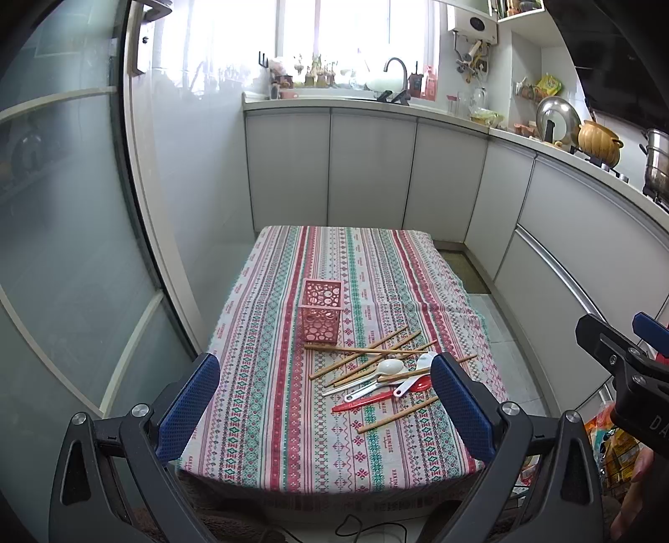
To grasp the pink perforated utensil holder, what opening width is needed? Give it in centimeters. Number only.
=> 7.2
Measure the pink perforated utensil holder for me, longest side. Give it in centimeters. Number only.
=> 12.2
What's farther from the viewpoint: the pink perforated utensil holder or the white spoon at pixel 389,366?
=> pink perforated utensil holder
